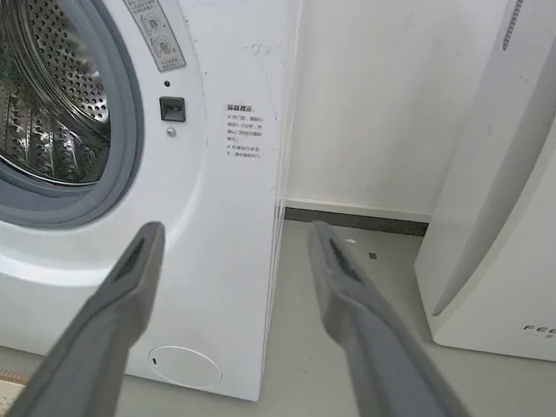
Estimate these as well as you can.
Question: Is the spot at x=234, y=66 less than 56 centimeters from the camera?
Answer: yes

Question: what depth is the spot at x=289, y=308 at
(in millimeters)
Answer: 750 millimeters or so.

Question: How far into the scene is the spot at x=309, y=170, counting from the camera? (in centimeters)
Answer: Estimated at 89.8 centimeters.

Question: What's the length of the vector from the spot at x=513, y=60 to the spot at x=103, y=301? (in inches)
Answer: About 23.5 inches.

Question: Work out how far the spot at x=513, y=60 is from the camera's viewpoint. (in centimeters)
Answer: I'd estimate 51.3 centimeters.

